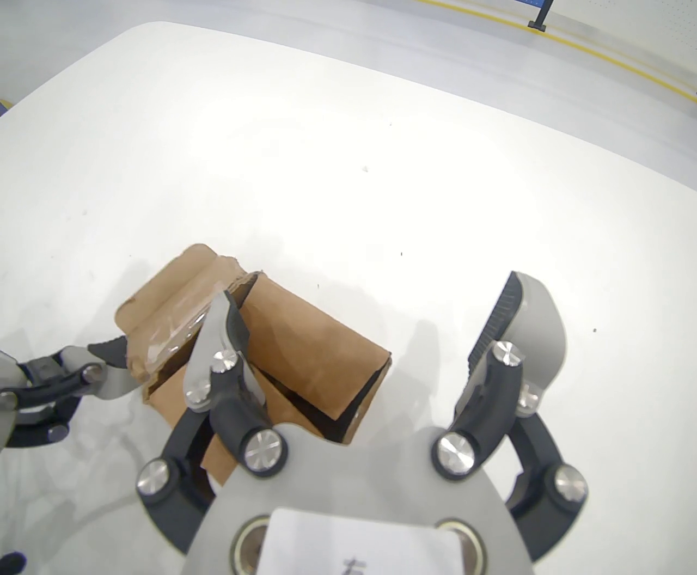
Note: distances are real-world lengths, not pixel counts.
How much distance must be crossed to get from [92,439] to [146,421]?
3.9 cm

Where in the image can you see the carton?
(311,338)

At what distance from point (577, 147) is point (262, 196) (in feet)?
1.222

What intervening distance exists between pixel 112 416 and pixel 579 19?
10.117 ft

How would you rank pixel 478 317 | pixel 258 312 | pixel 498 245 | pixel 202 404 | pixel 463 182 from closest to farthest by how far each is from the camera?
pixel 202 404
pixel 258 312
pixel 478 317
pixel 498 245
pixel 463 182

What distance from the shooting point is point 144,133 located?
0.286 meters

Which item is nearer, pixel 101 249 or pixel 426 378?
pixel 426 378

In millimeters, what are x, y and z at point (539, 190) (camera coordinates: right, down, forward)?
(194, -92, 273)

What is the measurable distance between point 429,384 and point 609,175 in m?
0.326

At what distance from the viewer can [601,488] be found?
6.35 inches

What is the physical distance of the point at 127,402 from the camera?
6.68 inches

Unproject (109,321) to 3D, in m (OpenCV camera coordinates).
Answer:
(-0.194, 0.035, 0.193)

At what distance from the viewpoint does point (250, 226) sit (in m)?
0.237

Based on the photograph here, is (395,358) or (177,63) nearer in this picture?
(395,358)

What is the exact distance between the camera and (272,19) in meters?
1.849

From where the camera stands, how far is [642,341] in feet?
0.678

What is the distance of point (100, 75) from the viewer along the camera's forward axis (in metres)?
0.339

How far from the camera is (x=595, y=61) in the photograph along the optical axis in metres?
1.764
